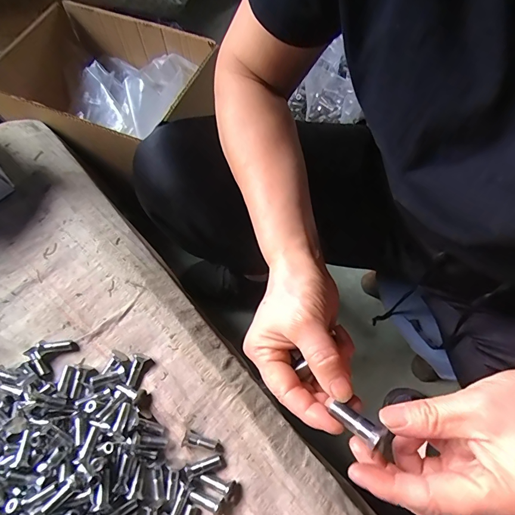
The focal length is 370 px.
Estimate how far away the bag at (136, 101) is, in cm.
67.6
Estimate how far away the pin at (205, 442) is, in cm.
37.7
